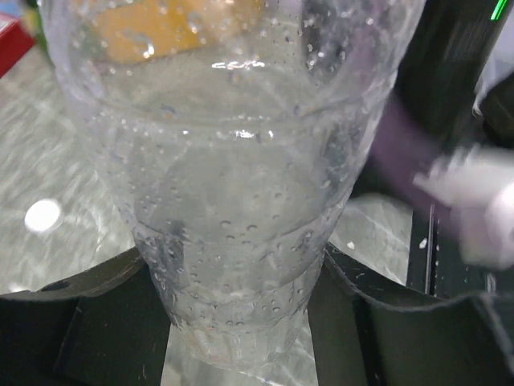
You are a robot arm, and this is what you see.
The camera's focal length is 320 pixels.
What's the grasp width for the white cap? roughly 4 cm
